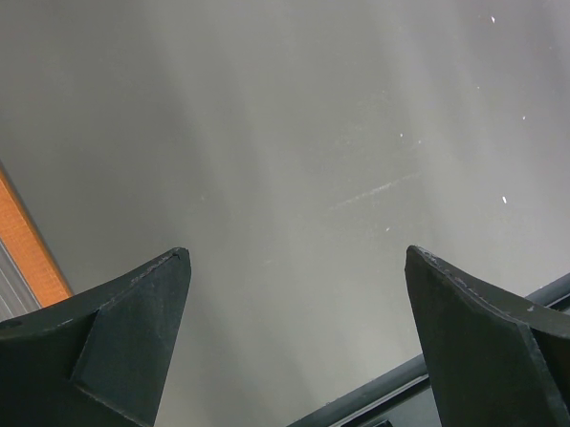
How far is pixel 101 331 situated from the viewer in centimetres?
8.5

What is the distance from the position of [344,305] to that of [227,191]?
161 mm

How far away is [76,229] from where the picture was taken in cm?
30.1

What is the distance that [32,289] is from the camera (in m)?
0.28

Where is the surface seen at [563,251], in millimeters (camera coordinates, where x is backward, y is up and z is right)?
(-439, -46, 337)

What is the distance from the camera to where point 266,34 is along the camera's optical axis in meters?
0.32

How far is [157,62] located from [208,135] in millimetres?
70

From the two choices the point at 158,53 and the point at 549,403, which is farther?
the point at 158,53

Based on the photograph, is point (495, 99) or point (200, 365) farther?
point (495, 99)

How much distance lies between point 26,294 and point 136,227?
0.09 m

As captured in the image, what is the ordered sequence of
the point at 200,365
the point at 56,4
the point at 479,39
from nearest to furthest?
the point at 56,4 < the point at 200,365 < the point at 479,39

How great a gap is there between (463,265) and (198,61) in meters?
0.34

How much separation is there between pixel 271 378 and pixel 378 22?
0.35m

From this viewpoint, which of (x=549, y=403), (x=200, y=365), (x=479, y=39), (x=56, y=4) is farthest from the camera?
(x=479, y=39)

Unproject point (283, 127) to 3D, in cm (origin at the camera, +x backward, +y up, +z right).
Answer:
(-33.6, 7.7, -0.1)

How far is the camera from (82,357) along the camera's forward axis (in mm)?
78

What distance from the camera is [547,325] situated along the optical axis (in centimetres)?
7.1

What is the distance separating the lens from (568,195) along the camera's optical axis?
16.99 inches

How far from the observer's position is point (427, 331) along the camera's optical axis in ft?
0.40

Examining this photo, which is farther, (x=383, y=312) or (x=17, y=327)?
(x=383, y=312)

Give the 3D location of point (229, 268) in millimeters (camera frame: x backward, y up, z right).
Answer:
(-337, -50, -50)

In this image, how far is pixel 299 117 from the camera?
1.111 feet

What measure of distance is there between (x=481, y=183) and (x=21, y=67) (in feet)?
1.42
